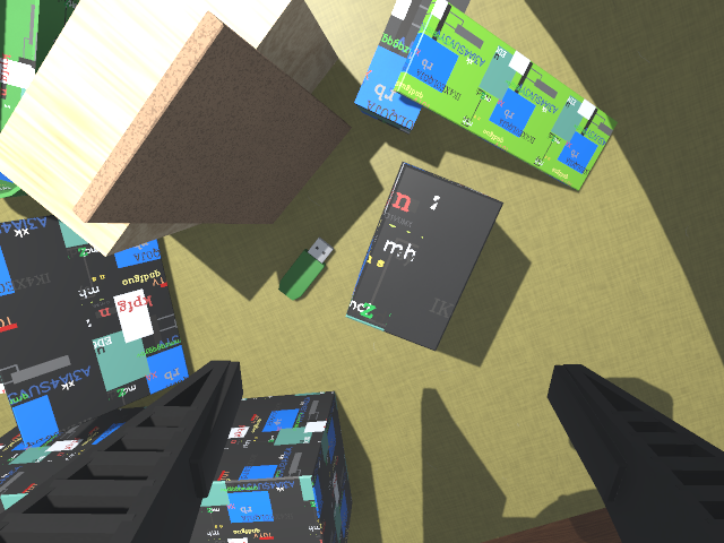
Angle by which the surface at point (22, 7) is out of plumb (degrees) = 90
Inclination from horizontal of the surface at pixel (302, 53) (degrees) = 90
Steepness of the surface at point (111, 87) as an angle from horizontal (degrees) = 0
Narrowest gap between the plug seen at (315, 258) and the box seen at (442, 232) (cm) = 2.1
